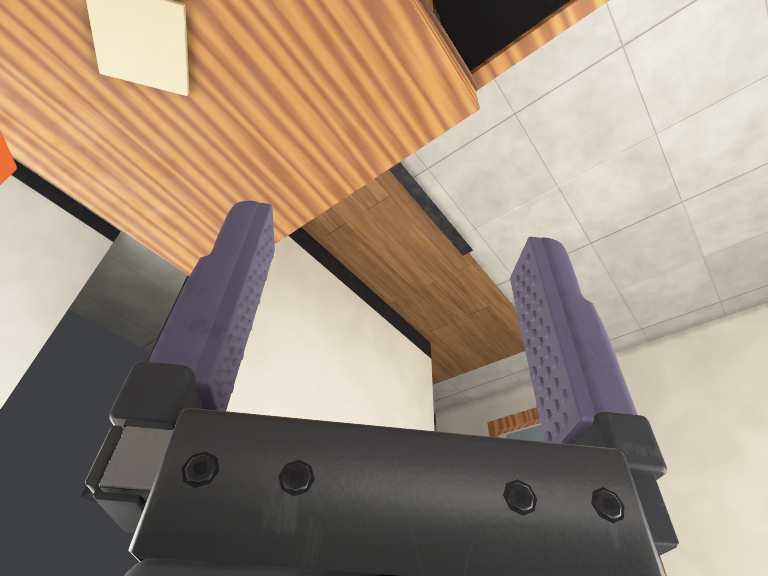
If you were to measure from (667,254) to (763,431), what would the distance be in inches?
36.31

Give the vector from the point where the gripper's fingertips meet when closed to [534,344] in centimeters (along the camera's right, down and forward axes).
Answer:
(3.3, 2.7, -1.6)

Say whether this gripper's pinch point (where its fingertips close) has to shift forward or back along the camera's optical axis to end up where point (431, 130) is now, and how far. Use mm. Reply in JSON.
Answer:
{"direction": "forward", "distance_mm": 451}

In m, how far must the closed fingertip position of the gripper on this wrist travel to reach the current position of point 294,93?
0.490

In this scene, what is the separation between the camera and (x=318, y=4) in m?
0.484

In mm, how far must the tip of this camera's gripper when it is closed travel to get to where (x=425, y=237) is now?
2093

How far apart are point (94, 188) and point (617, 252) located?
7.261 ft

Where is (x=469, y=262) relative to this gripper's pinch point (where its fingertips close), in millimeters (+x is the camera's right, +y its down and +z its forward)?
(423, -115, 2178)

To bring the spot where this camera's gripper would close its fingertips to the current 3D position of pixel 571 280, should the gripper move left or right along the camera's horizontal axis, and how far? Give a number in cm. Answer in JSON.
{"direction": "right", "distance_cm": 4.2}

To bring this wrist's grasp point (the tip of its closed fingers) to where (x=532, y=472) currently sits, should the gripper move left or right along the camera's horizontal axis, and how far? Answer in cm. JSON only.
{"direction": "right", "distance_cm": 1.8}

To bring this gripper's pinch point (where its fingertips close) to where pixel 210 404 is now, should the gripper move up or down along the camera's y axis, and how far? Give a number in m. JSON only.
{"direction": "down", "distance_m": 0.035}

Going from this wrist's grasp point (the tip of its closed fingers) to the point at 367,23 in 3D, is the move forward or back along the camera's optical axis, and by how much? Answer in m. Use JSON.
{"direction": "forward", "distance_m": 0.366}

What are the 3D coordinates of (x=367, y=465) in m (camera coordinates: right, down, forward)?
(-0.002, 0.025, 0.066)

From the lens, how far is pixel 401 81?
1.766 ft

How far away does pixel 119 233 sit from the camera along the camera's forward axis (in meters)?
2.245

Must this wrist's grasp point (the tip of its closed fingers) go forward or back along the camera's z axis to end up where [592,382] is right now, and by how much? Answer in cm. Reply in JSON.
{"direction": "back", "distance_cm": 3.7}

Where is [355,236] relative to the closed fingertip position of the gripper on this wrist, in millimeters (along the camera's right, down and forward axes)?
(-141, -234, 2082)

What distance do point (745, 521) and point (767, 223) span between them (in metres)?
1.320

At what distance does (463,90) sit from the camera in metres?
0.543

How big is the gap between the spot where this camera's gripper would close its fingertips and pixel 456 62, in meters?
0.506
